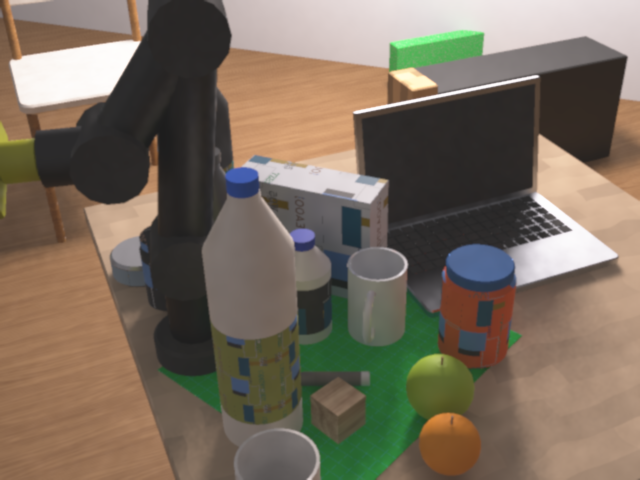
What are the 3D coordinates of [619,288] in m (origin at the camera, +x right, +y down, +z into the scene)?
(0.402, 0.065, 1.103)

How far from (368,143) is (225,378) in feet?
1.475

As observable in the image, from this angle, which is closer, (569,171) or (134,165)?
(134,165)

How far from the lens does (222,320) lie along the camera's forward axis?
790 mm

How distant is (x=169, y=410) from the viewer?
0.933 m

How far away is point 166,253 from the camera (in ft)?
2.898

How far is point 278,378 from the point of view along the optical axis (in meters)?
0.828

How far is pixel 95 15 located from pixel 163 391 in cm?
360.1

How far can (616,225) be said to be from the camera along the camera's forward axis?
4.048ft

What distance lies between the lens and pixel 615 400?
92.9cm

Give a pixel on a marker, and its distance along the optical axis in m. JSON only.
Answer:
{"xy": [330, 376], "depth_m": 0.949}

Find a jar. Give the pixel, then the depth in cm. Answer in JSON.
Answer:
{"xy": [477, 305], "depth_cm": 91.8}

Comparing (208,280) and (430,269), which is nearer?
(208,280)

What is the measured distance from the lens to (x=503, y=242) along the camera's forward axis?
1177 millimetres

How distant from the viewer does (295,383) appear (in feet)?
2.807

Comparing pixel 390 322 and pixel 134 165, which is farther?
pixel 390 322

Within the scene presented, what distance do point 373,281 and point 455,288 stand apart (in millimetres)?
97

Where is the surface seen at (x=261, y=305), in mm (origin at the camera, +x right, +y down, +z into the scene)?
(-55, 61, 771)

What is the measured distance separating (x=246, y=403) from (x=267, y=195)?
0.316 metres
